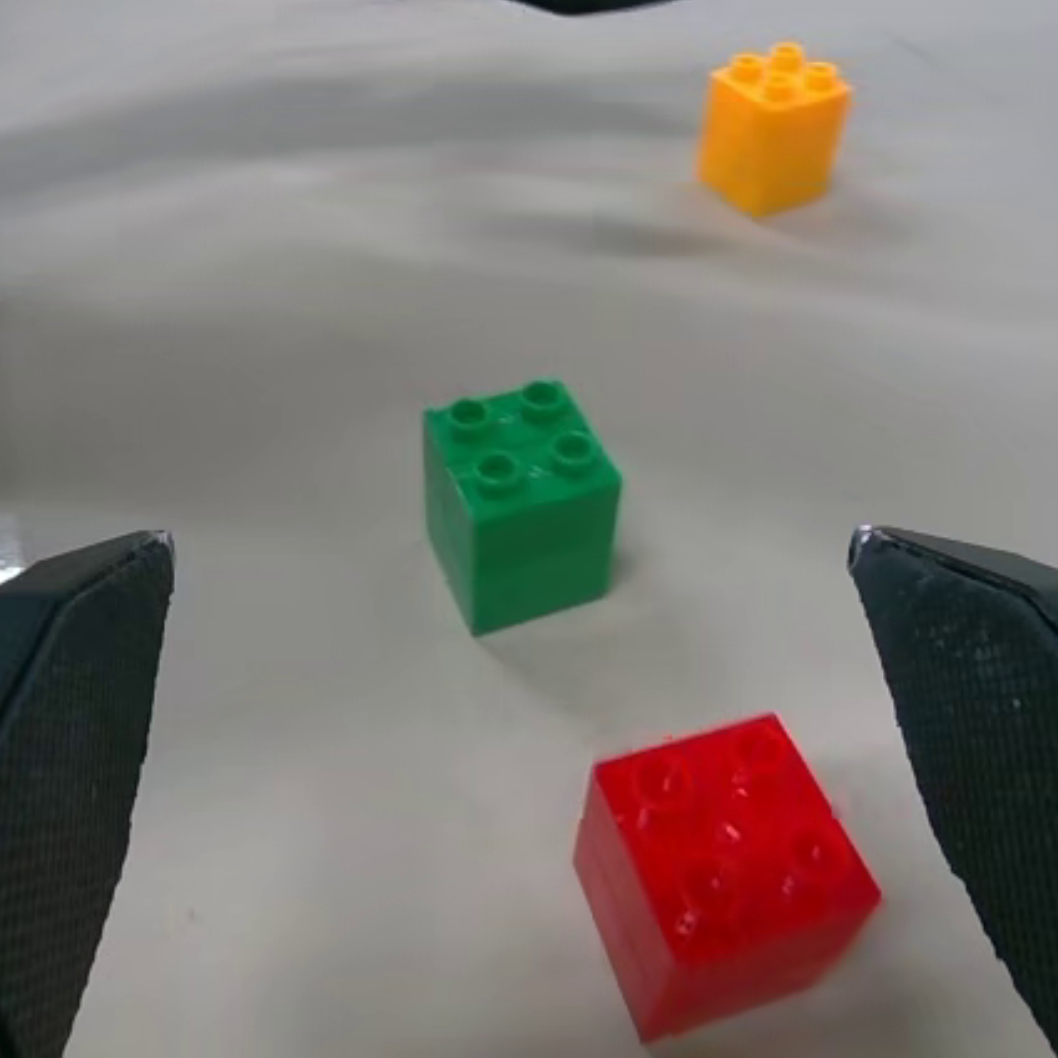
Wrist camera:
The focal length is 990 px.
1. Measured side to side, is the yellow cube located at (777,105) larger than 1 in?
Yep
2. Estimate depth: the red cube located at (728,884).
~5.1 in
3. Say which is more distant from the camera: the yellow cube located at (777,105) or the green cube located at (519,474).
The yellow cube
